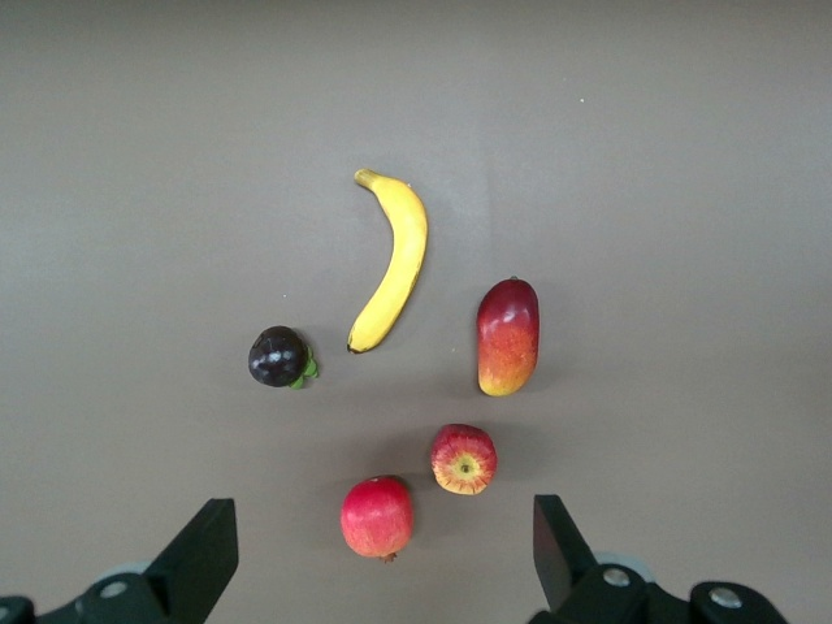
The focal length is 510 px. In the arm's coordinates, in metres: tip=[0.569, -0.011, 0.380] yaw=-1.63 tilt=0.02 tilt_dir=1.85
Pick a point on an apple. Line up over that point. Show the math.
Apple: at (463, 458)
Going straight down, the gripper lands at: (419, 340)
Error right in the picture ~ 0.043 m
Error up in the picture ~ -0.110 m
Picture right, in the arm's axes = (cos(yaw), sin(yaw)) = (cos(-1.63), sin(-1.63)) = (-0.059, -0.998)
Picture up, in the arm's axes = (-sin(yaw), cos(yaw)) = (0.998, -0.059)
Move = error right * picture right + error up * picture up = 0.043 * (-0.059, -0.998) + (-0.110) * (0.998, -0.059) = (-0.112, -0.036) m
New position = tip + move = (0.569, -0.011) + (-0.112, -0.036) = (0.457, -0.047) m
Distance to move = sqrt((-0.112)**2 + (-0.036)**2) = 0.118 m
Lined up already (within 0.02 m)? 0.118 >= 0.02, so no
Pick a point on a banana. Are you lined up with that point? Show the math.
Banana: at (393, 261)
Going straight down, the gripper lands at: (419, 340)
Error right in the picture ~ -0.024 m
Error up in the picture ~ 0.086 m
Picture right, in the arm's axes = (cos(yaw), sin(yaw)) = (cos(-1.63), sin(-1.63)) = (-0.059, -0.998)
Picture up, in the arm's axes = (-sin(yaw), cos(yaw)) = (0.998, -0.059)
Move = error right * picture right + error up * picture up = -0.024 * (-0.059, -0.998) + 0.086 * (0.998, -0.059) = (0.087, 0.019) m
New position = tip + move = (0.569, -0.011) + (0.087, 0.019) = (0.656, 0.008) m
Distance to move = sqrt(0.087**2 + 0.019**2) = 0.089 m
Lined up (within 0.02 m)? 0.089 >= 0.02, so no
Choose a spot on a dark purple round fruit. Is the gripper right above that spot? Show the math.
Dark purple round fruit: at (277, 356)
Going straight down, the gripper lands at: (419, 340)
Error right in the picture ~ -0.138 m
Error up in the picture ~ -0.005 m
Picture right, in the arm's axes = (cos(yaw), sin(yaw)) = (cos(-1.63), sin(-1.63)) = (-0.059, -0.998)
Picture up, in the arm's axes = (-sin(yaw), cos(yaw)) = (0.998, -0.059)
Move = error right * picture right + error up * picture up = -0.138 * (-0.059, -0.998) + (-0.005) * (0.998, -0.059) = (0.003, 0.138) m
New position = tip + move = (0.569, -0.011) + (0.003, 0.138) = (0.572, 0.127) m
Distance to move = sqrt(0.003**2 + 0.138**2) = 0.138 m
Lined up (within 0.02 m)? 0.138 >= 0.02, so no
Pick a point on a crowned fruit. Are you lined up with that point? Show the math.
Crowned fruit: at (376, 515)
Going straight down, the gripper lands at: (419, 340)
Error right in the picture ~ -0.045 m
Error up in the picture ~ -0.166 m
Picture right, in the arm's axes = (cos(yaw), sin(yaw)) = (cos(-1.63), sin(-1.63)) = (-0.059, -0.998)
Picture up, in the arm's axes = (-sin(yaw), cos(yaw)) = (0.998, -0.059)
Move = error right * picture right + error up * picture up = -0.045 * (-0.059, -0.998) + (-0.166) * (0.998, -0.059) = (-0.163, 0.055) m
New position = tip + move = (0.569, -0.011) + (-0.163, 0.055) = (0.406, 0.044) m
Distance to move = sqrt((-0.163)**2 + 0.055**2) = 0.172 m
Lined up (within 0.02 m)? 0.172 >= 0.02, so no
